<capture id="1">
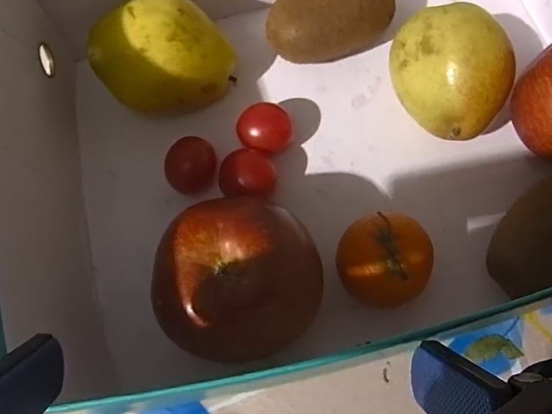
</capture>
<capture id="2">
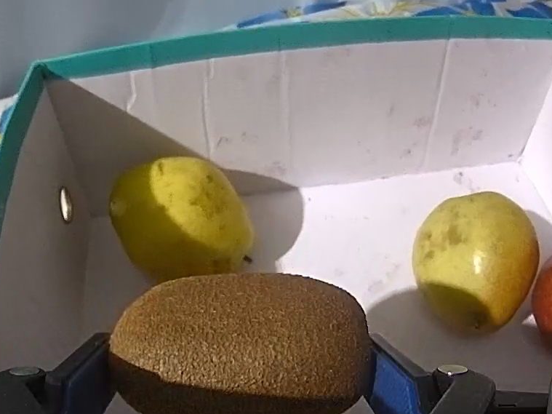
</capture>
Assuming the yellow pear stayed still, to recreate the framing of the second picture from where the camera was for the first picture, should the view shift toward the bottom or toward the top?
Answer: toward the top
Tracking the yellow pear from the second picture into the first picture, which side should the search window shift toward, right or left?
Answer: left
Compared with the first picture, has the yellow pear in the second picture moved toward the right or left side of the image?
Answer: right
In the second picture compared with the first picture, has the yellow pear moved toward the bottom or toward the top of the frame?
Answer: toward the bottom
